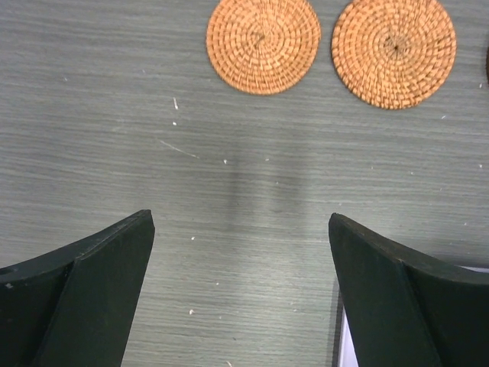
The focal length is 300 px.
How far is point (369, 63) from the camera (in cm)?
25.6
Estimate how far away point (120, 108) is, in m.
0.263
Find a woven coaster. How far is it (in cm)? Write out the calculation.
Position in the image: (394, 46)
Edge pixels: (332, 54), (454, 54)
Span in the image = 454 - 332 = 122 px
True span ≈ 10.6 cm
Distance = focal length · true span / span in the image = 300 · 10.6 / 122 = 26.1 cm
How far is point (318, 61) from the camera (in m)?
0.262
